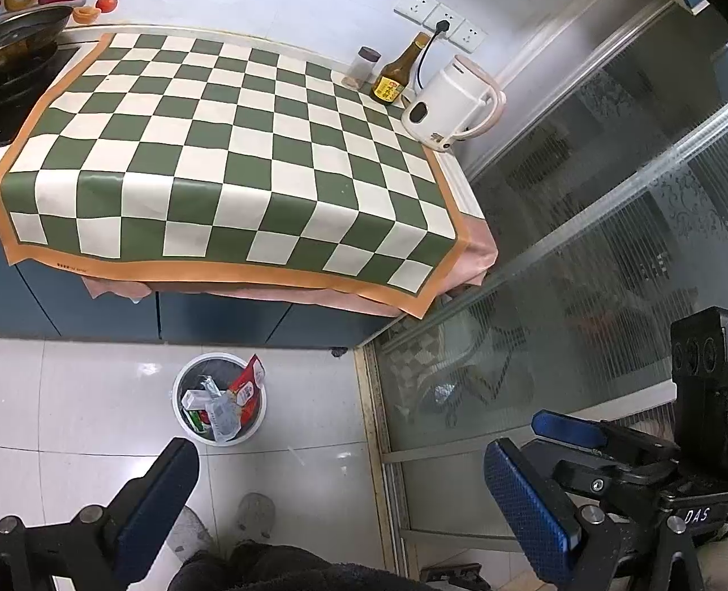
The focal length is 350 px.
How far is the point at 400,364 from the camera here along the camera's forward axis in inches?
50.94

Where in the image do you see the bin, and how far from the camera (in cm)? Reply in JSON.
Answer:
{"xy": [182, 403], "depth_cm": 79.4}

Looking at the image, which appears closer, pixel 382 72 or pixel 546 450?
pixel 546 450

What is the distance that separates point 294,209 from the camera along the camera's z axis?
1.693ft

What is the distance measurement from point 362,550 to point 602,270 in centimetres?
118.0

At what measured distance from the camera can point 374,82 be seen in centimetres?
79.6

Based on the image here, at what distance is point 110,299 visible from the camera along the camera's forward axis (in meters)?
0.65

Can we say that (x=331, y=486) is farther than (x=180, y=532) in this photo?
Yes

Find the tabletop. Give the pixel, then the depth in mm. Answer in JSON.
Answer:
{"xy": [234, 147], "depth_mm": 498}

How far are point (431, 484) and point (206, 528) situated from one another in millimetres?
764

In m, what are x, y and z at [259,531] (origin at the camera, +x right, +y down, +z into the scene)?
(-0.316, 0.714, 0.850)

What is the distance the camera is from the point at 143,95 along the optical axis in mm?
470

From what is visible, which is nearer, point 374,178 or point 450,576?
point 374,178

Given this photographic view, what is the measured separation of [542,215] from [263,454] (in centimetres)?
109.1

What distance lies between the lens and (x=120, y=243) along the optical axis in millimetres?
449

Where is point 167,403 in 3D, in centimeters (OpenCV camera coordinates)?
(-62.8, 33.1, 94.3)

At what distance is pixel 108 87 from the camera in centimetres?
44.2

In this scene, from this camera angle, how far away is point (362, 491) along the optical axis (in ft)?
3.73

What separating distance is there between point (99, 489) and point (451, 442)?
1.12 m
